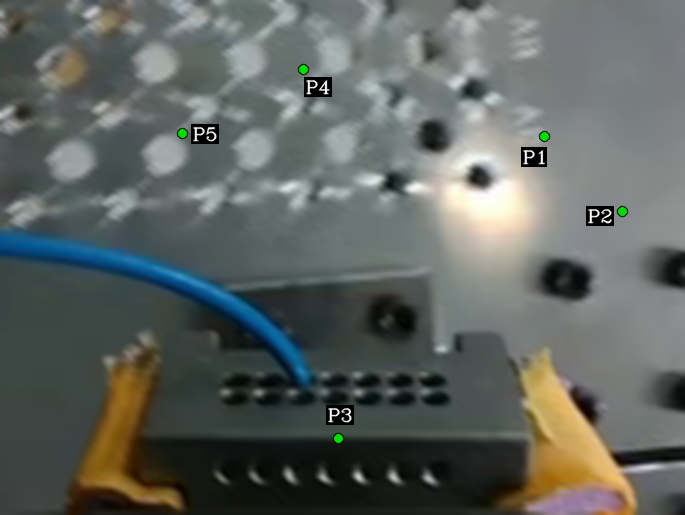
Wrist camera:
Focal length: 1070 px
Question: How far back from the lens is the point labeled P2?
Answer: 250 mm

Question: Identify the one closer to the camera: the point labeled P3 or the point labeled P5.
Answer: the point labeled P3

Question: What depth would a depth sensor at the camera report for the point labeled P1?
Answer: 245 mm

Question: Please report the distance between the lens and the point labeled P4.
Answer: 234 mm

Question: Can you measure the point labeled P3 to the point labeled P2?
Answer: 161 mm

